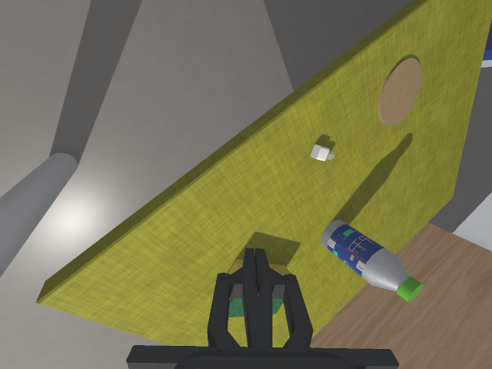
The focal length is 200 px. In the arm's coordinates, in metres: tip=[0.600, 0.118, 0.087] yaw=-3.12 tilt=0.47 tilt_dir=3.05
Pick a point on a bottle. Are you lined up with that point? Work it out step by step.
Bottle: pixel (369, 260)
Where the gripper would land: (214, 199)
Gap right in the image ≈ 0.200 m
Gap up in the image ≈ -0.101 m
Image right, in the arm's axes = (cos(yaw), sin(yaw)) = (cos(-3.12), sin(-3.12)) = (-1.000, -0.022)
Image up, in the arm's axes = (-sin(yaw), cos(yaw)) = (0.022, -1.000)
Move = gap right × image right + gap up × image up = 0.200 × (-1.000, -0.022) + (-0.101) × (0.022, -1.000) = (-0.202, 0.097) m
New position = tip + move = (0.600, 0.118) + (-0.202, 0.097) = (0.398, 0.215) m
Length of the move = √((-0.202)² + 0.097²) = 0.224 m
Lined up (within 0.02 m)? 0.224 ≥ 0.02, so no
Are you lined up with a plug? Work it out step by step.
Plug: pixel (322, 153)
Where the gripper would land: (214, 199)
Gap right in the image ≈ 0.143 m
Gap up in the image ≈ 0.043 m
Image right, in the arm's axes = (cos(yaw), sin(yaw)) = (cos(-3.12), sin(-3.12)) = (-1.000, -0.022)
Image up, in the arm's axes = (-sin(yaw), cos(yaw)) = (0.022, -1.000)
Move = gap right × image right + gap up × image up = 0.143 × (-1.000, -0.022) + 0.043 × (0.022, -1.000) = (-0.142, -0.046) m
New position = tip + move = (0.600, 0.118) + (-0.142, -0.046) = (0.458, 0.072) m
Length of the move = √((-0.142)² + (-0.046)²) = 0.149 m
Lined up (within 0.02 m)? 0.149 ≥ 0.02, so no
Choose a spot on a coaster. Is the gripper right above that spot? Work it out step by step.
Coaster: pixel (400, 91)
Where the gripper would land: (214, 199)
Gap right in the image ≈ 0.288 m
Gap up in the image ≈ 0.119 m
Image right, in the arm's axes = (cos(yaw), sin(yaw)) = (cos(-3.12), sin(-3.12)) = (-1.000, -0.022)
Image up, in the arm's axes = (-sin(yaw), cos(yaw)) = (0.022, -1.000)
Move = gap right × image right + gap up × image up = 0.288 × (-1.000, -0.022) + 0.119 × (0.022, -1.000) = (-0.285, -0.125) m
New position = tip + move = (0.600, 0.118) + (-0.285, -0.125) = (0.315, -0.007) m
Length of the move = √((-0.285)² + (-0.125)²) = 0.311 m
Lined up (within 0.02 m)? 0.311 ≥ 0.02, so no
